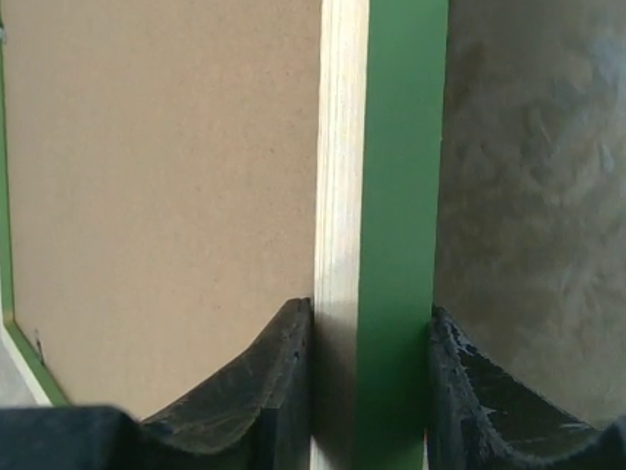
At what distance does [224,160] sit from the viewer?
190 mm

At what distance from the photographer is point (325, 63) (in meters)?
0.12

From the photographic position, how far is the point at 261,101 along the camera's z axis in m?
0.17

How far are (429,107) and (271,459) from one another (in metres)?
0.07

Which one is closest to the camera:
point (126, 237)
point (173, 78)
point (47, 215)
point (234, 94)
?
point (234, 94)

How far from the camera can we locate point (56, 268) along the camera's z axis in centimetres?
37.1

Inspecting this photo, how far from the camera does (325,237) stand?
0.13 meters

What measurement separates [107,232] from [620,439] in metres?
0.28

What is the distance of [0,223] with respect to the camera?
1.536 feet

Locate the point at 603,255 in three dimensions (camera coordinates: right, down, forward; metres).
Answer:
(0.096, 0.007, 0.201)

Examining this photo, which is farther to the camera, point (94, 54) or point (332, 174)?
point (94, 54)

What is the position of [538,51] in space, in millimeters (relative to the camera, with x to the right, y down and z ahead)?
(77, -62, 207)

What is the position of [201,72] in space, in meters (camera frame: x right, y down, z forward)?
(-0.035, -0.051, 0.203)

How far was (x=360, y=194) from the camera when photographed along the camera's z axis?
117 mm

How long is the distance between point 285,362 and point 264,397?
0.051 feet

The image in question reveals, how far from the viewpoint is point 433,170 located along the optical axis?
0.12 meters

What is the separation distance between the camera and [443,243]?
0.24 metres

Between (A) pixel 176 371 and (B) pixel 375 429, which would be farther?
(A) pixel 176 371

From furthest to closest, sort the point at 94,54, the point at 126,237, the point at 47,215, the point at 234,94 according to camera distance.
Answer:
1. the point at 47,215
2. the point at 94,54
3. the point at 126,237
4. the point at 234,94

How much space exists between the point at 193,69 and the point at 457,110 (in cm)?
9.5

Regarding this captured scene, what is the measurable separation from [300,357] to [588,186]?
5.40 inches

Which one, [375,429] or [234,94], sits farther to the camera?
[234,94]

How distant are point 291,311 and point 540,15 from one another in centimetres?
14.0
